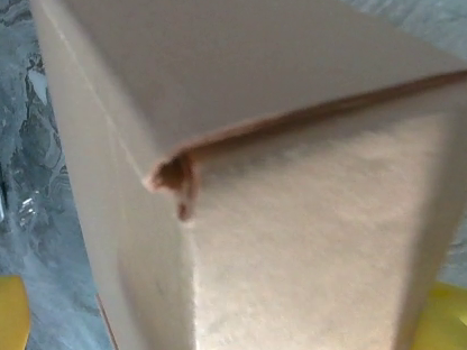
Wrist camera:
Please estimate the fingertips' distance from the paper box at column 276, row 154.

59 mm

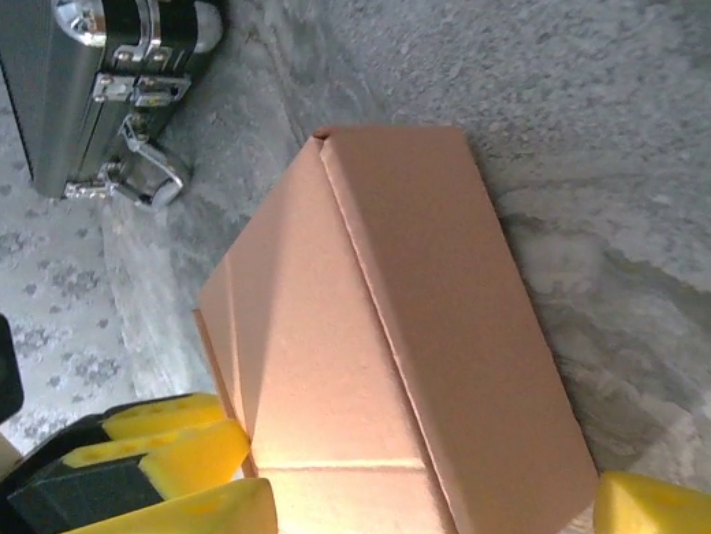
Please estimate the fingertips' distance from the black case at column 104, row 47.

228 mm

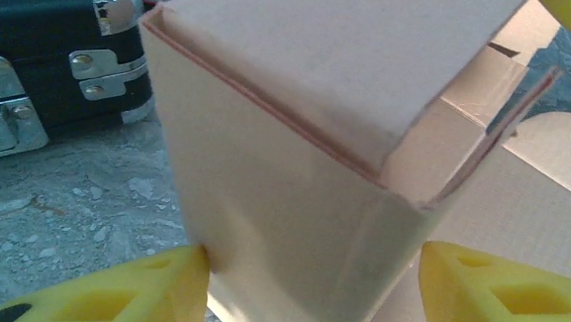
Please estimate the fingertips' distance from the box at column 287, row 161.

49 mm

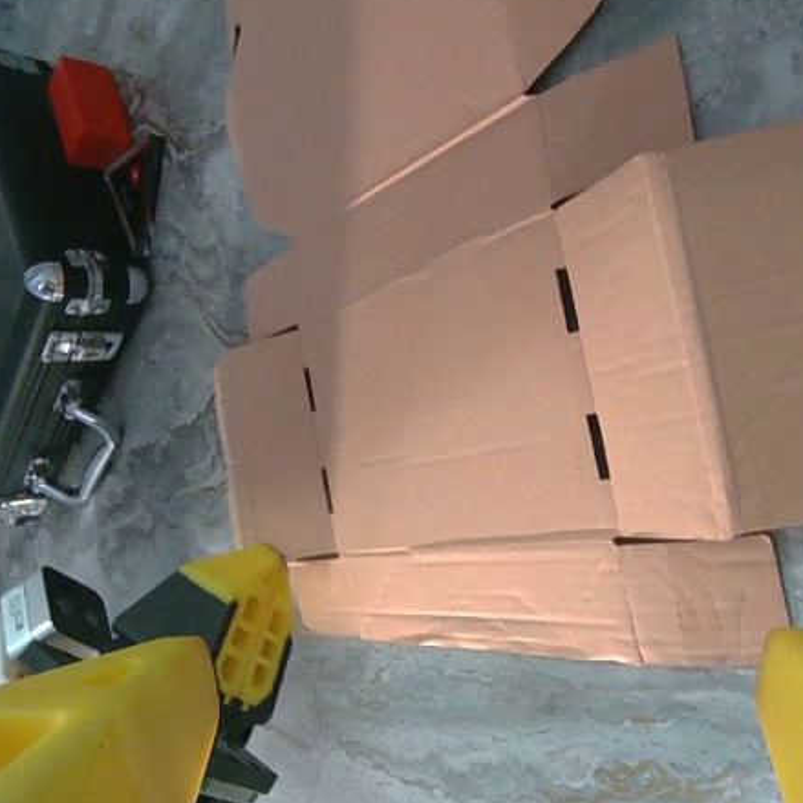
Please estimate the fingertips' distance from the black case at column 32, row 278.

386 mm

